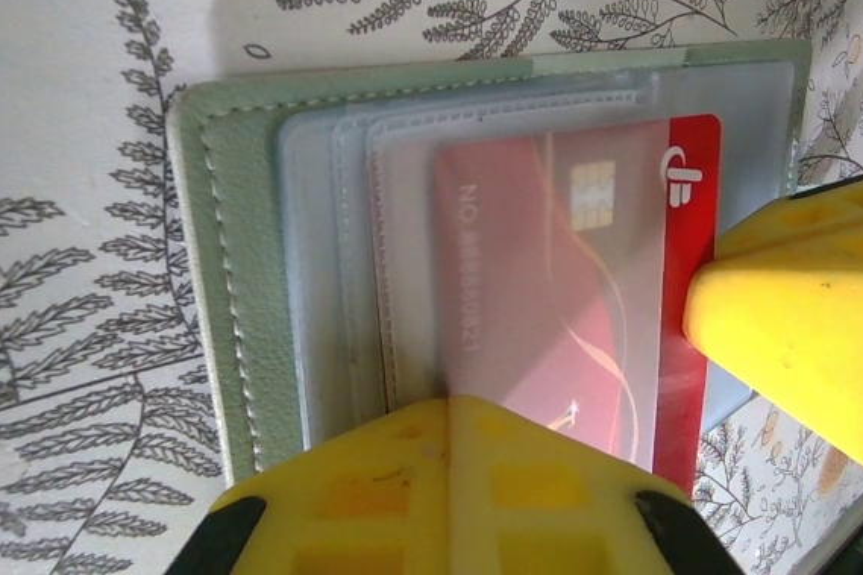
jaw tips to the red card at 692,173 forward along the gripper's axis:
1.6 inches
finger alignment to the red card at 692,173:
Right: 1.9 inches; up: 1.1 inches
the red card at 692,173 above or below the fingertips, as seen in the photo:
Above
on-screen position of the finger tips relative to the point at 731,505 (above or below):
Above
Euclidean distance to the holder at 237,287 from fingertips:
1.6 inches
